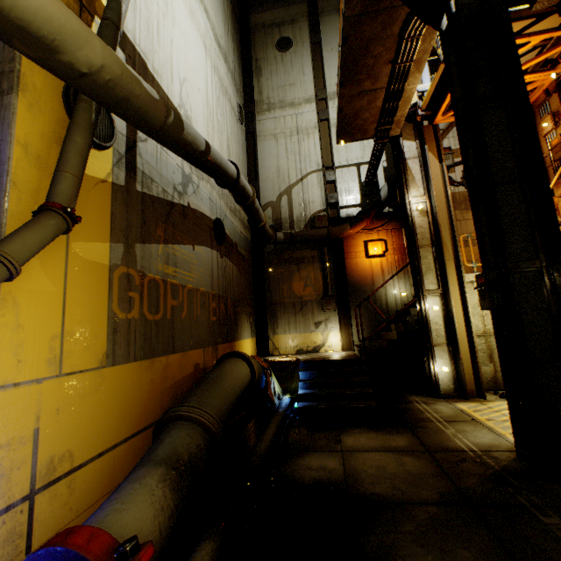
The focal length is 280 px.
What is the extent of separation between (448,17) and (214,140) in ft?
20.7

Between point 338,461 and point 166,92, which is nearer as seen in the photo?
point 338,461

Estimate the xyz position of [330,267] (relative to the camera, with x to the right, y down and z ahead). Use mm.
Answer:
(2106, -531, 11719)

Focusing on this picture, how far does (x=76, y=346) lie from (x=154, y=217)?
8.76 feet

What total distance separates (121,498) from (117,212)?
3564 mm

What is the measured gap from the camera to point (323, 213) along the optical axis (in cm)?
1211

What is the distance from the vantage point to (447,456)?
4727mm

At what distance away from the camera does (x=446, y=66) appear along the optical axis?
18.7ft

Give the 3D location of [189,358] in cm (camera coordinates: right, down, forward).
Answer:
(-193, 167, 596)

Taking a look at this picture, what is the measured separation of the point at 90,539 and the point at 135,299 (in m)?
2.98

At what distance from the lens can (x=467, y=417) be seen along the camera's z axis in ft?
21.0

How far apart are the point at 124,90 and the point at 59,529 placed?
14.9 feet

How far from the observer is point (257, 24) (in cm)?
1412

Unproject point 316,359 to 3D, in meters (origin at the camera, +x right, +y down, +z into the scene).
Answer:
(1.17, 2.55, 9.02)

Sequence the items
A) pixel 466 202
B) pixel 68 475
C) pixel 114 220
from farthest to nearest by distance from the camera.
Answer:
1. pixel 466 202
2. pixel 114 220
3. pixel 68 475

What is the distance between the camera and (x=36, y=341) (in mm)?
2867

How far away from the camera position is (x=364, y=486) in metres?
4.02

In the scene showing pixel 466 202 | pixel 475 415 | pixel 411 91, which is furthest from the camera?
pixel 466 202

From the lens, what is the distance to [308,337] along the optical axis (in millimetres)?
11445

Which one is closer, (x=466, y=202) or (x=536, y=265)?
(x=536, y=265)

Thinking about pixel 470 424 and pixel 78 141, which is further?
pixel 470 424

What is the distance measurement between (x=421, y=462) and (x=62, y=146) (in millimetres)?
6629

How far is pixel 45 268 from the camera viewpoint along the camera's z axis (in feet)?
9.93
